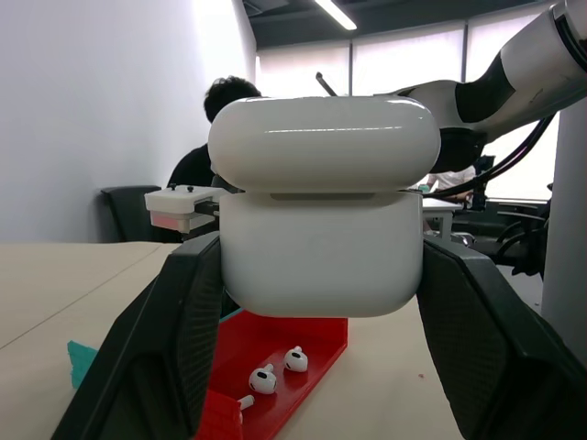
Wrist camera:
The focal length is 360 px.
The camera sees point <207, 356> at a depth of 7.7 centimetres.
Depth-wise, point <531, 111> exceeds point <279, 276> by 20.5 centimetres.
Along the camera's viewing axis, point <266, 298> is 8.7 centimetres out.
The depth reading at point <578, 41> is 24.9 centimetres.
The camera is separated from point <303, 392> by 24.0 centimetres.
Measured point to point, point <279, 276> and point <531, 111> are 30.3 centimetres apart.
